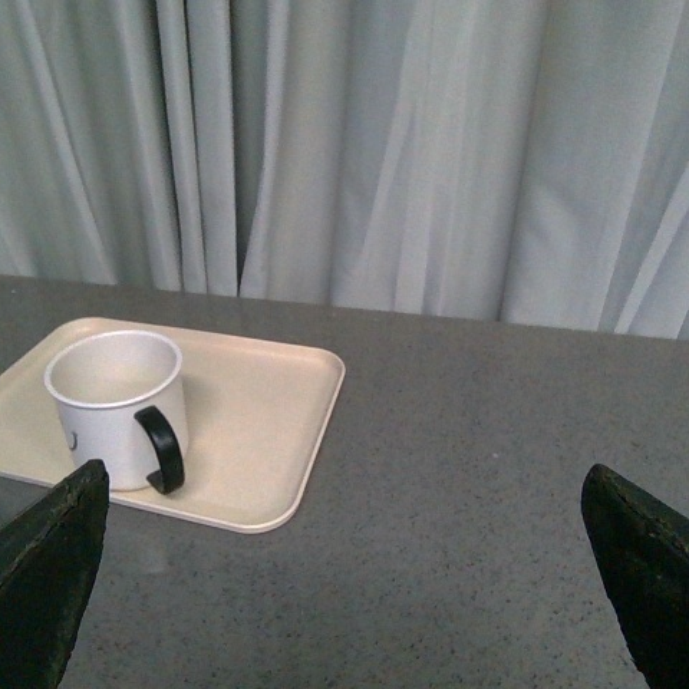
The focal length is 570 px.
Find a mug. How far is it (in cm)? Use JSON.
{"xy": [115, 383], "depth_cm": 46.0}
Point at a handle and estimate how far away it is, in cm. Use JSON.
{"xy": [165, 480], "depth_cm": 37.9}
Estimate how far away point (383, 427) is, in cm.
48.3
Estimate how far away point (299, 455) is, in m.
0.454
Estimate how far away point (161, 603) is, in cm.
34.4
